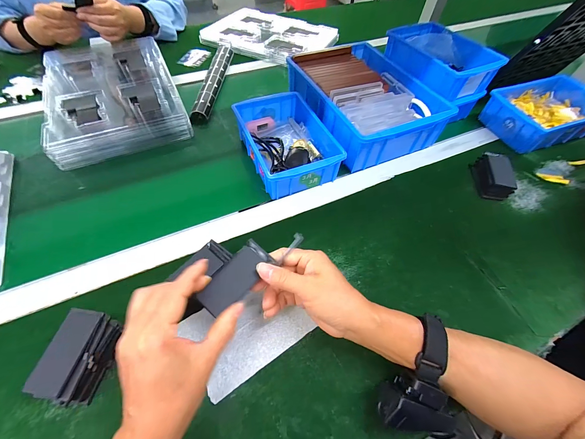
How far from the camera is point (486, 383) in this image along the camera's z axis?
0.781 ft

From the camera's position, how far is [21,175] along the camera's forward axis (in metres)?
0.446

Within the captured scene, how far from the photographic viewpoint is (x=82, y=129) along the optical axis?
0.457 metres

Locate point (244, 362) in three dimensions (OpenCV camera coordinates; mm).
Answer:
(-55, 162, 294)

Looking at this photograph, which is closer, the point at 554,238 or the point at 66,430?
the point at 66,430

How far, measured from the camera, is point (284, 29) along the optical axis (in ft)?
2.508

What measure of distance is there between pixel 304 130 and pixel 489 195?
1.126 ft

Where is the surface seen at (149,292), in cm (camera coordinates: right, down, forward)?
(-12.9, 6.6, 23.3)

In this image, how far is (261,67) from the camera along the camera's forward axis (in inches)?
26.61

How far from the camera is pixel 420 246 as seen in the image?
390 mm

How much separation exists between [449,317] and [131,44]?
36.25 inches

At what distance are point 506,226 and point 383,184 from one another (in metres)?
0.196

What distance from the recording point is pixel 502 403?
0.774 feet

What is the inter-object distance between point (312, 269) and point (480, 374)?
181 mm

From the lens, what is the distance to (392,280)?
0.356 meters

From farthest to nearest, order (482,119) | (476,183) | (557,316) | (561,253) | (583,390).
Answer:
(482,119)
(476,183)
(561,253)
(557,316)
(583,390)

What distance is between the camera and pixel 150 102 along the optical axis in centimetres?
50.4

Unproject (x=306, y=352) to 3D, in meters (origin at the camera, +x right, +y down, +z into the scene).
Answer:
(0.017, 0.155, 0.302)

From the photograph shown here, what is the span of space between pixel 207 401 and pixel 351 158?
0.395m

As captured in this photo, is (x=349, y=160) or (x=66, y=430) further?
(x=349, y=160)

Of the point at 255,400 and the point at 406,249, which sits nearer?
the point at 255,400

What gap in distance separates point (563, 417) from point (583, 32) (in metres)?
0.680

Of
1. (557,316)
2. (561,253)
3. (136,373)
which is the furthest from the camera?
(561,253)
